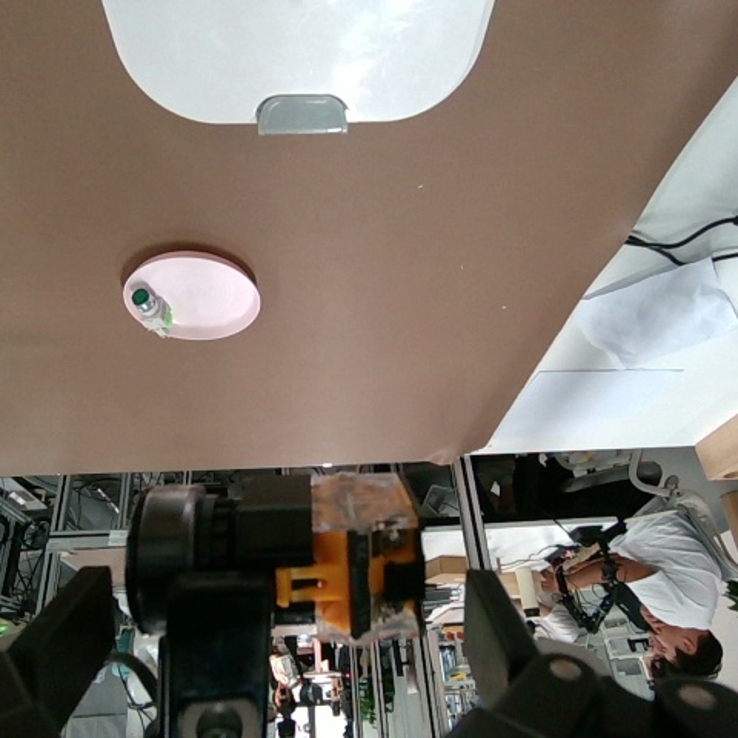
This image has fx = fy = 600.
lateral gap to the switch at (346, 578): 1.7 cm to the right
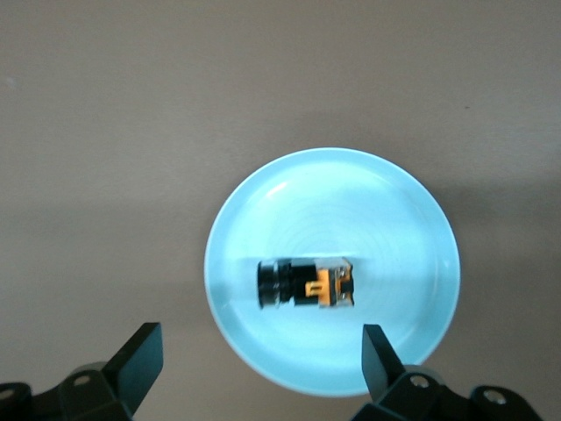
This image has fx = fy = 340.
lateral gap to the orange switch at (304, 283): 2.4 cm to the right
